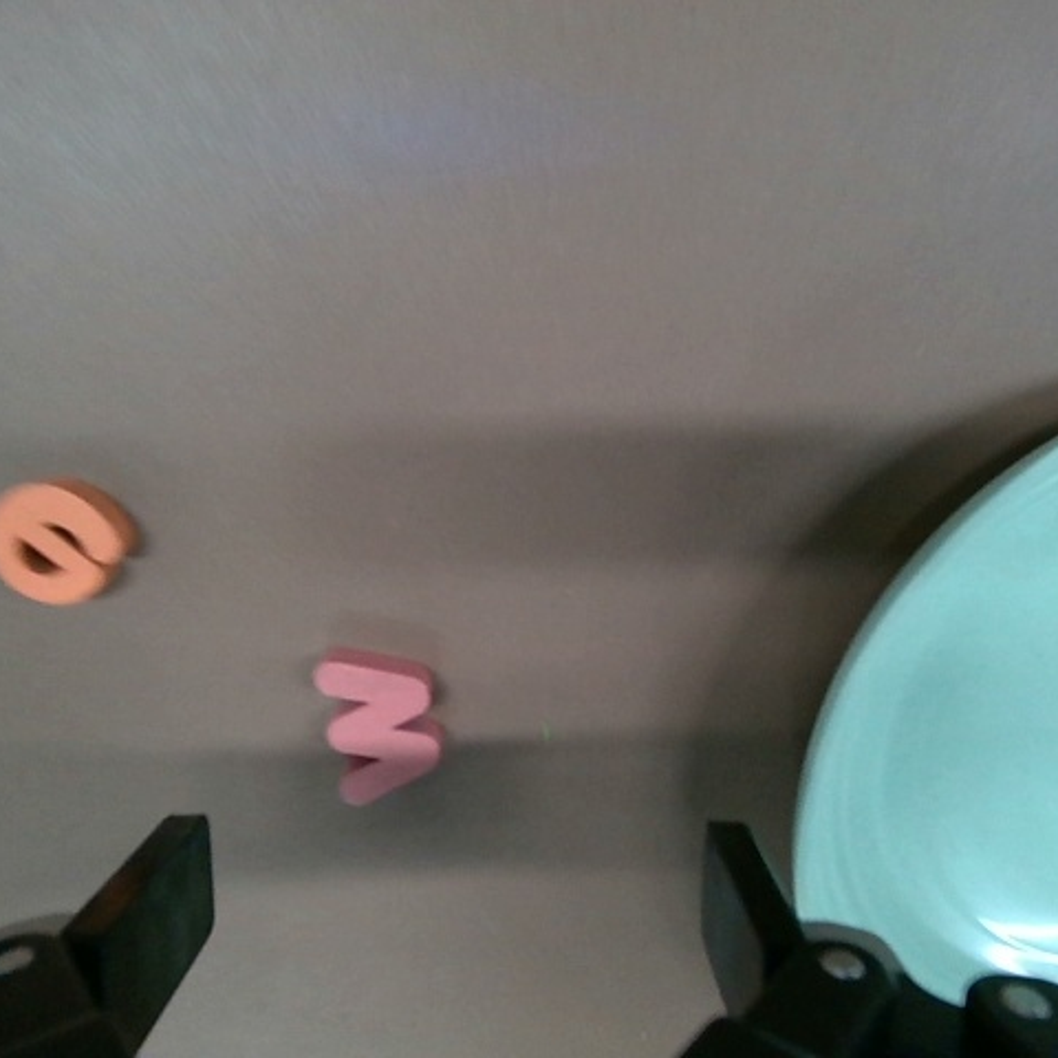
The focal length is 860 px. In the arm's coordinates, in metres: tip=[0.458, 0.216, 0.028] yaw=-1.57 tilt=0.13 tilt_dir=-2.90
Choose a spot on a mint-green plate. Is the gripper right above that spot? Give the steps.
Mint-green plate: pixel (1012, 792)
Spot straight below the gripper: (468, 749)
Offset right in the image ≈ 0.130 m
Offset up in the image ≈ -0.014 m
Image right, in the arm's axes = (cos(yaw), sin(yaw)) = (cos(-1.57), sin(-1.57)) = (0.001, -1.000)
Image up, in the arm's axes = (-sin(yaw), cos(yaw)) = (1.000, 0.001)
Move = offset right × image right + offset up × image up = 0.130 × (0.001, -1.000) + (-0.014) × (1.000, 0.001) = (-0.014, -0.130) m
Goal = tip + move = (0.458, 0.216) + (-0.014, -0.130) = (0.444, 0.086) m
Distance to move = √((-0.014)² + (-0.130)²) = 0.131 m
Lined up (within 0.02 m)? 0.131 ≥ 0.02, so no
